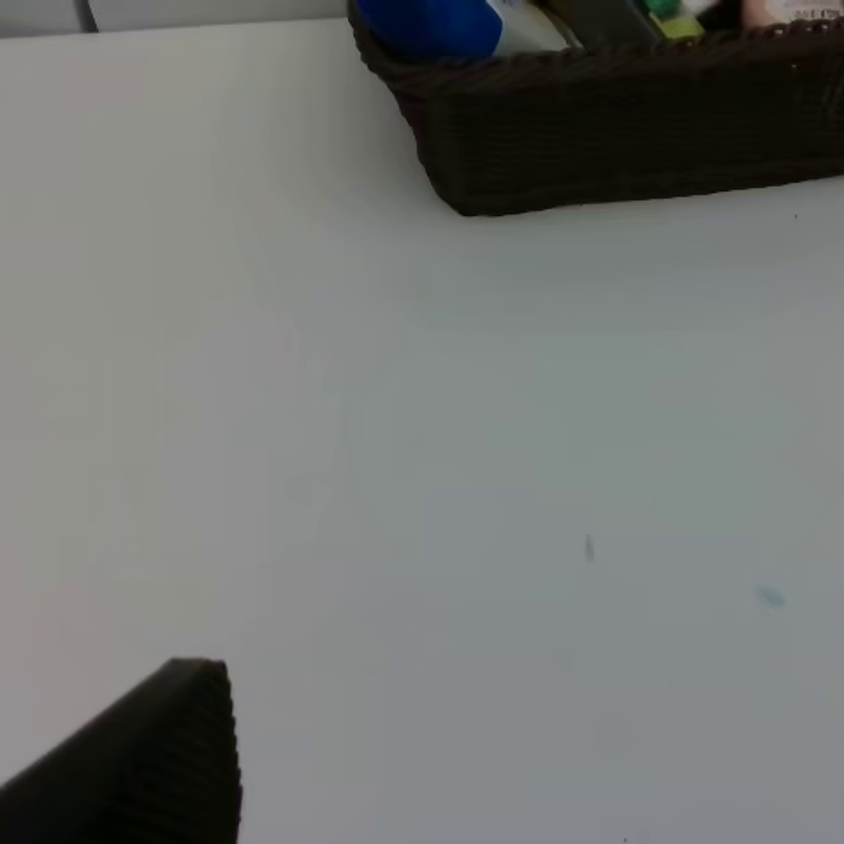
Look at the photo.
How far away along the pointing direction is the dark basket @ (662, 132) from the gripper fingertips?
The dark basket @ (662, 132) is 41.9 cm ahead.

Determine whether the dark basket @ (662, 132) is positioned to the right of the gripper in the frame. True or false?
True.

